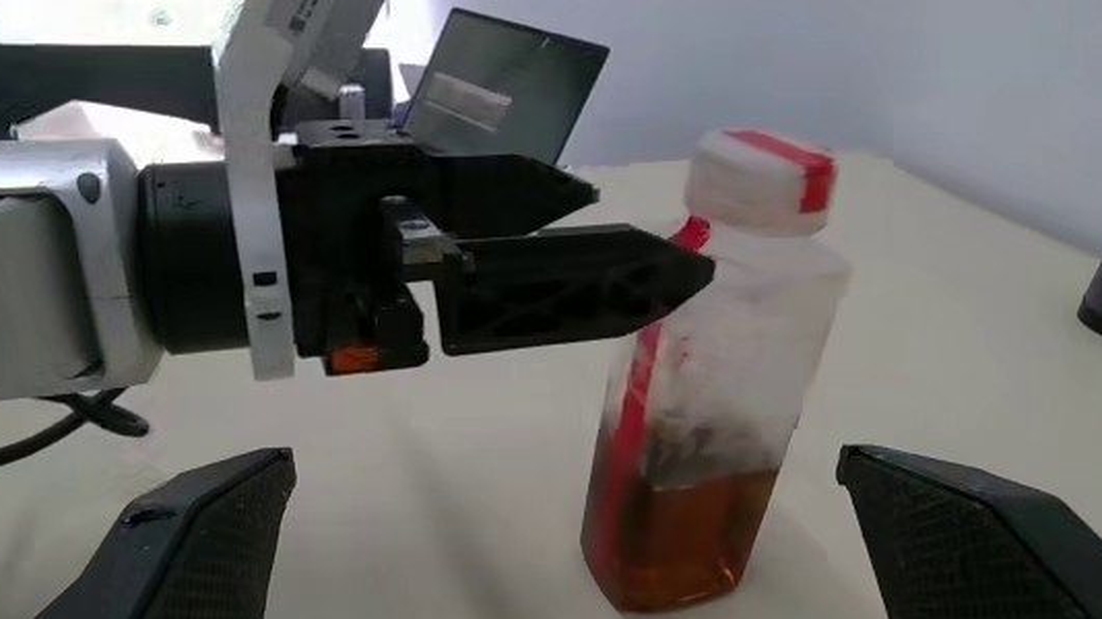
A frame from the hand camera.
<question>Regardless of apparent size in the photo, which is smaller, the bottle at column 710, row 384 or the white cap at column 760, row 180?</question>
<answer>The white cap</answer>
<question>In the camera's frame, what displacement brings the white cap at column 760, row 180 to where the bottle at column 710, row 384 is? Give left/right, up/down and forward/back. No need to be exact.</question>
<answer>Left: 0 cm, down: 5 cm, forward: 3 cm</answer>
